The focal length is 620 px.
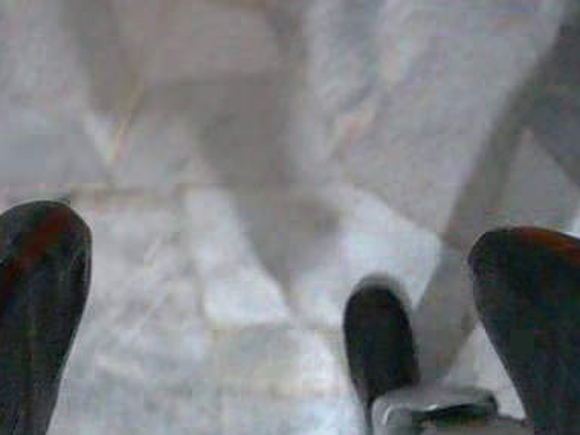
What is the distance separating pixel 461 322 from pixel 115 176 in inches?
15.61

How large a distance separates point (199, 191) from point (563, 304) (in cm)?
59.5

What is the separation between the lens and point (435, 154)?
64.7cm

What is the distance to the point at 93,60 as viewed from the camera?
0.67 meters

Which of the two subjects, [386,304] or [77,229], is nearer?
[77,229]

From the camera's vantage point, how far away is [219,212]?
0.66 metres

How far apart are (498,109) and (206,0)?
33.0 centimetres

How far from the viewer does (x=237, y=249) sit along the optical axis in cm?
65.5

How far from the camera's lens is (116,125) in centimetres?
66.6

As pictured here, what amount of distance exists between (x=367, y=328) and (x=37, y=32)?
1.597ft

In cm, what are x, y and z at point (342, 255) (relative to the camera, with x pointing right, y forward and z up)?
(5.4, 65.0, -3.9)

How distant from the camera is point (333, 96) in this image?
2.149ft

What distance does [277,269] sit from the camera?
0.65m

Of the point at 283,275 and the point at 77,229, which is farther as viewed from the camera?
the point at 283,275

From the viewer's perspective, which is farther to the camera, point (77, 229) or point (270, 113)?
point (270, 113)

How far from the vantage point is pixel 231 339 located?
0.65m

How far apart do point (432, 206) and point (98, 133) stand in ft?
1.20

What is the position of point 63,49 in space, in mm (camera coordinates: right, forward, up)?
(-255, 674, 189)

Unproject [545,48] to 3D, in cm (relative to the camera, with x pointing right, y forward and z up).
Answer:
(26.0, 64.5, 17.4)

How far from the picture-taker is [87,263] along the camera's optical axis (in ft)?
0.33

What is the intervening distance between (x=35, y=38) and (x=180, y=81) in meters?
0.18
